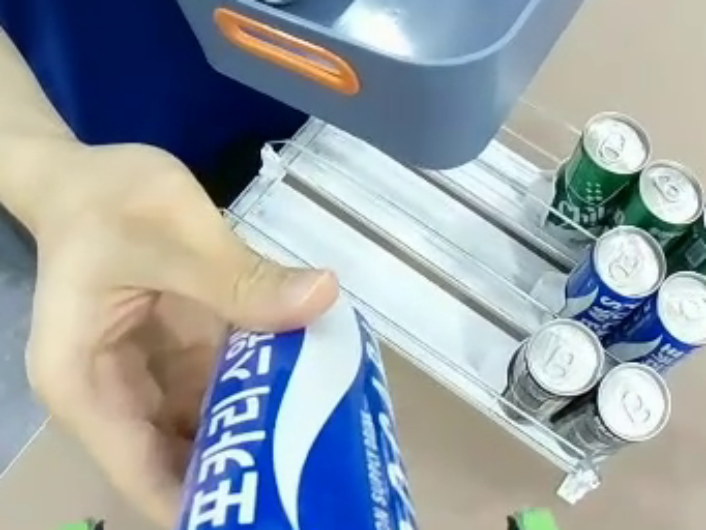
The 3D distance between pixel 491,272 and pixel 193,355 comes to 15.8 in.
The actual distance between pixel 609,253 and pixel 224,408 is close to 14.3 in.
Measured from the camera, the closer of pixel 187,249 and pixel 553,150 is pixel 187,249.
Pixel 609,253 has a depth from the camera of 18.9 in.
